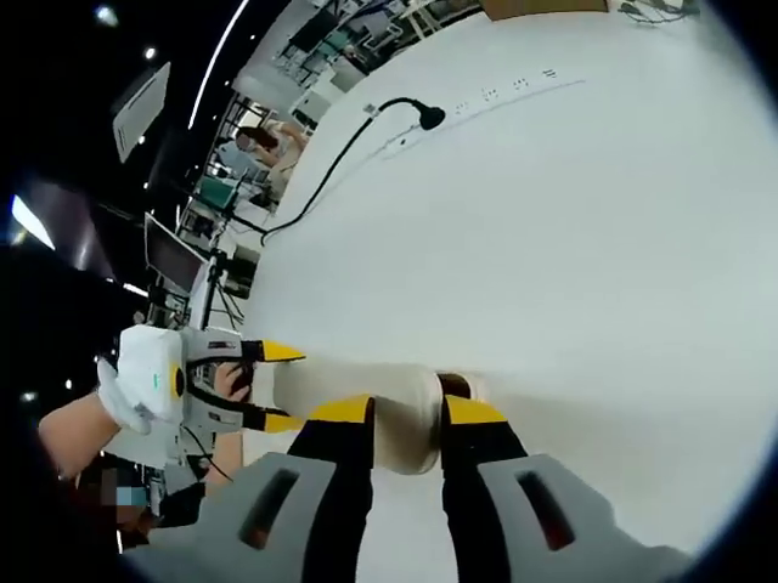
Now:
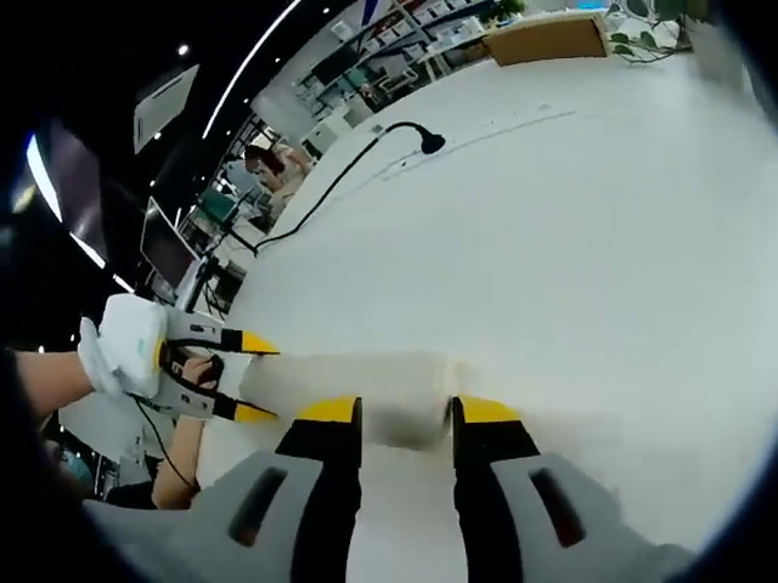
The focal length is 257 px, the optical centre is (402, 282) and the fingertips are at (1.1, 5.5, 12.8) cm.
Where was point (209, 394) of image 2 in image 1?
[237, 407]
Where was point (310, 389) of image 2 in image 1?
[334, 392]
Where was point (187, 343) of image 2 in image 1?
[208, 360]
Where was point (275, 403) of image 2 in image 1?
[304, 409]
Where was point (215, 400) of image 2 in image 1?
[244, 413]
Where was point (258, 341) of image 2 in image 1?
[280, 348]
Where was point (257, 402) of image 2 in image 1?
[288, 409]
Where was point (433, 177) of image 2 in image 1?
[434, 156]
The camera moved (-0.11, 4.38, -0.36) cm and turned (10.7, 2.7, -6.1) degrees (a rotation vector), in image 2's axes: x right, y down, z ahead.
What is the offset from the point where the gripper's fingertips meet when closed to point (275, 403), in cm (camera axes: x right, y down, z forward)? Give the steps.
Match in image 1: (304, 409)
Lens distortion: large, but it mostly cancels out here
With the camera's turn undone = (304, 409) rotated by (-10.7, -2.7, 6.1) degrees = (259, 465)
Parallax in y = 465 - 403 = 62 px
Pixels from centre = 465 - 282 = 183 px
Depth = (focal length · move down - pixels from centre · move ahead) / parallax = (257 · 4.38 - 183 · (-0.36)) / 62 = (1125.66 - (-65.88)) / 62 = 1191.54 / 62 = 19.2 cm
Right of the camera ≈ -11.4 cm
Down from the camera ≈ 11.0 cm
Offset = (right, down, depth) - fingertips = (-11.4, 11.0, 19.2) - (1.1, 5.5, 12.8) = (-12.5, 5.5, 6.4) cm
Is that point where the fingertips would close? no
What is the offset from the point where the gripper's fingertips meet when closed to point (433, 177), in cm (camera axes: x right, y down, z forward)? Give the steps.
Match in image 1: (434, 156)
Lens distortion: small
With the camera's turn undone = (434, 156) rotated by (-10.7, -2.7, 6.1) degrees = (430, 215)
Parallax in y = 215 - 177 = 38 px
Pixels from centre = 215 - 282 = -67 px
Depth = (focal length · move down - pixels from centre · move ahead) / parallax = (257 · 4.38 - (-67) · (-0.36)) / 38 = (1125.66 - 24.12) / 38 = 1101.54 / 38 = 29.0 cm
Right of the camera ≈ 3.8 cm
Down from the camera ≈ -12.6 cm
Offset = (right, down, depth) - fingertips = (3.8, -12.6, 29.0) - (1.1, 5.5, 12.8) = (2.7, -18.1, 16.2) cm
Is that point where the fingertips would close? no
